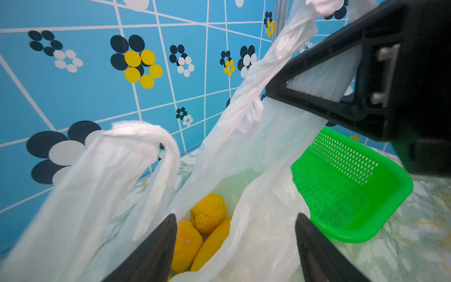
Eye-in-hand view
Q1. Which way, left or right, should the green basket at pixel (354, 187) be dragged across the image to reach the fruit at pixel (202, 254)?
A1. left

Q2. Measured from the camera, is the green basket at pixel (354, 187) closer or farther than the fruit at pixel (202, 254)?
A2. farther

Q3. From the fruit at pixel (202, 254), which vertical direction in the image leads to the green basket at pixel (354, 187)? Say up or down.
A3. up

